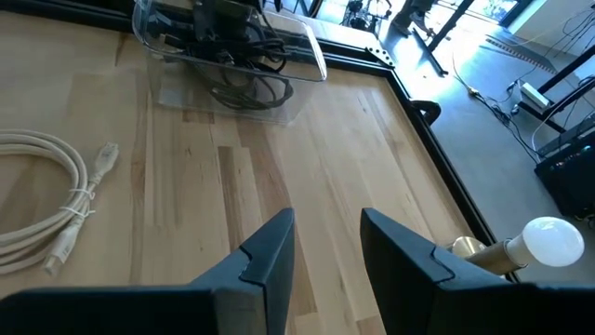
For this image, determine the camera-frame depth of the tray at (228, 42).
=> Depth: 48.1 cm.
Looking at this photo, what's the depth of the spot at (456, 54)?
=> 336.3 cm from the camera.
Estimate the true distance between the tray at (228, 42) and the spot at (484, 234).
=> Best guess: 52.4 cm.
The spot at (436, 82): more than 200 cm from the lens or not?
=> yes
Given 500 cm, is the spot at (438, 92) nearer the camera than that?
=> yes
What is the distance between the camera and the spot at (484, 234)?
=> About 49.3 cm from the camera.
